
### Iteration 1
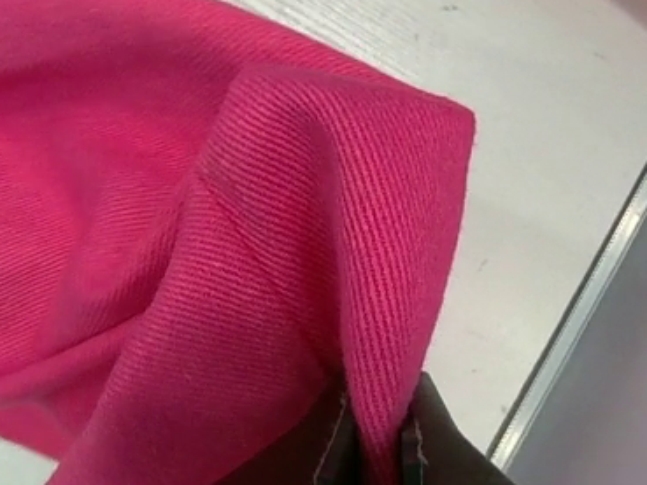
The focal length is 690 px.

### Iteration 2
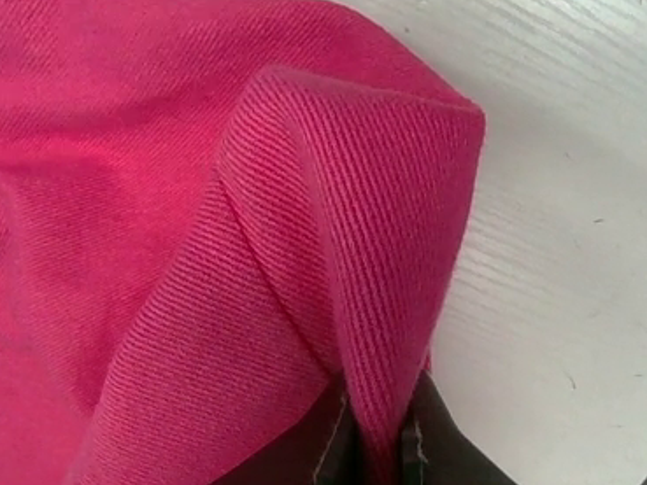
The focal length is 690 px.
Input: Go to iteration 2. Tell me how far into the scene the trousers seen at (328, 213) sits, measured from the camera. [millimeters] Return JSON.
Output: {"estimate_mm": 121}
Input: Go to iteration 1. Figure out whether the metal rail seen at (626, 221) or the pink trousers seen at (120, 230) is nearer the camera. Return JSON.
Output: {"estimate": "pink trousers"}
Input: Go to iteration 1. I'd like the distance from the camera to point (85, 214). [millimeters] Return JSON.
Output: {"estimate_mm": 215}
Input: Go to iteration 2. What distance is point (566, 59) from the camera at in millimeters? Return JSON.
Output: {"estimate_mm": 221}
